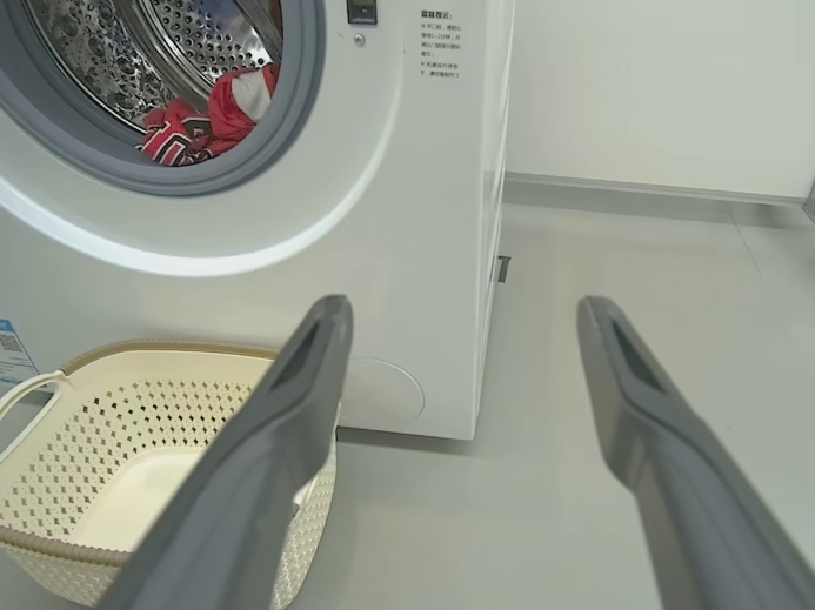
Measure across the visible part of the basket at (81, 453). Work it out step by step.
Actual span ≈ 21.8 cm
Edge pixels: (8, 554), (165, 341)
Span in the image = √((165 - 8)² + (554 - 341)²) = 265 px
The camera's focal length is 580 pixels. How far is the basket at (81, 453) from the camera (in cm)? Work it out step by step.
Depth = focal length × actual span / span in the image = 580 × 21.8 / 265 = 47.7 cm
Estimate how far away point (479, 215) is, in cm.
45.6
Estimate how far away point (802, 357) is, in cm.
76.8
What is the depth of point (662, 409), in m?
0.077
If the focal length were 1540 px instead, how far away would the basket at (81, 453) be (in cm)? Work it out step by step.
Depth = focal length × actual span / span in the image = 1540 × 21.8 / 265 = 126.7 cm
